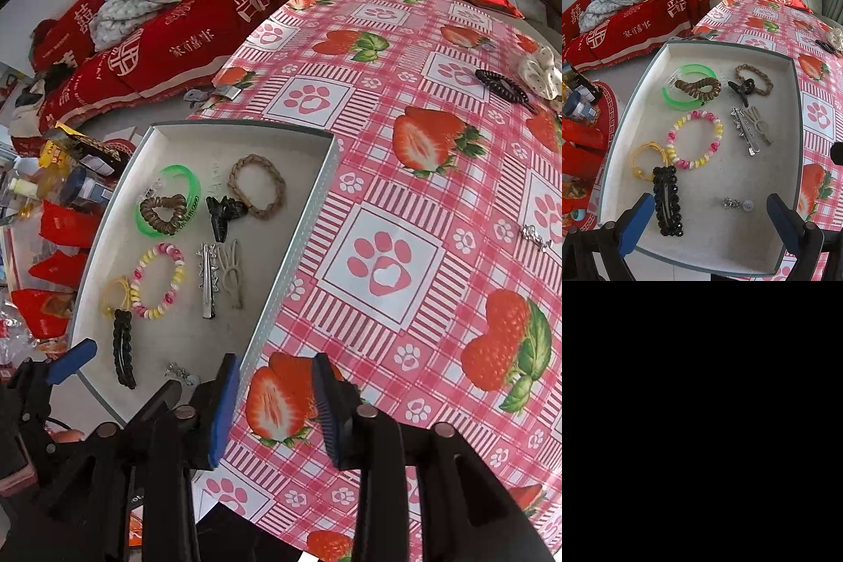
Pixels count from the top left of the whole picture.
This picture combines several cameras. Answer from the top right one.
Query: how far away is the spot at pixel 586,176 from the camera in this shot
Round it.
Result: 34 cm
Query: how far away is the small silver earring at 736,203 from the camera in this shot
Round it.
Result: 15 cm
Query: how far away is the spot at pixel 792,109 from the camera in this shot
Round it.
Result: 17 cm
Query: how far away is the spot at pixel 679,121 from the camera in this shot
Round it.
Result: 18 cm
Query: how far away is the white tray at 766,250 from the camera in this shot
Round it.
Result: 12 cm
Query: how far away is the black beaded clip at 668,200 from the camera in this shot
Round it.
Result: 14 cm
